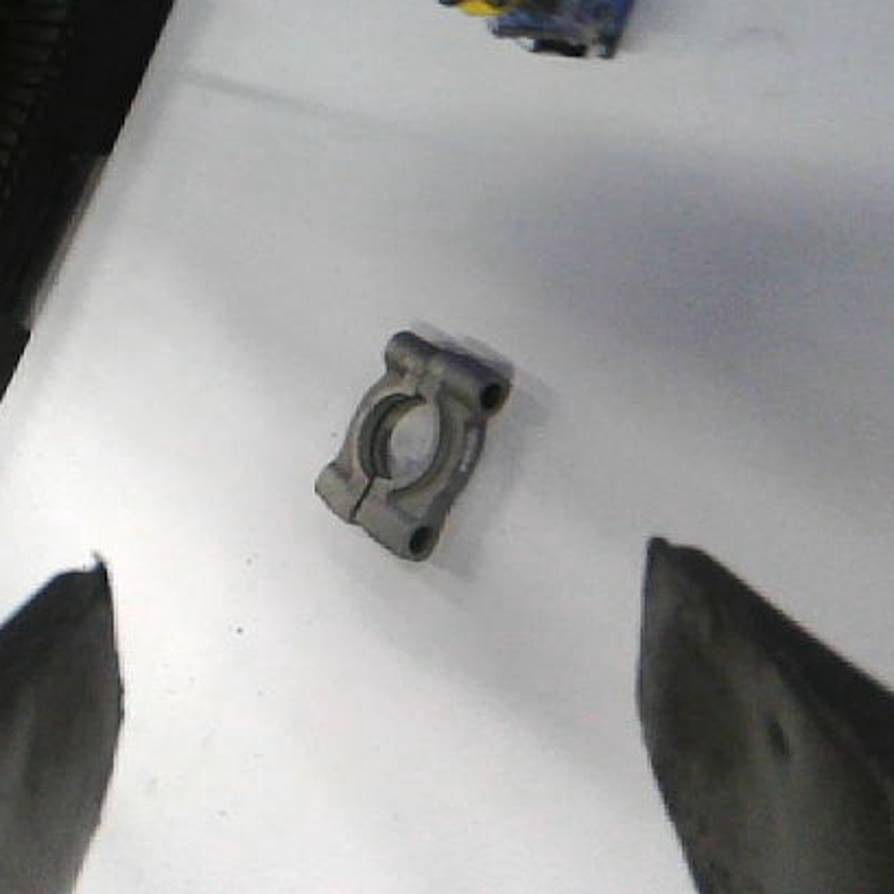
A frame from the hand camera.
How far is the grey clamp block near (403,510) from my fingertips (inches)? Number only.
6.1

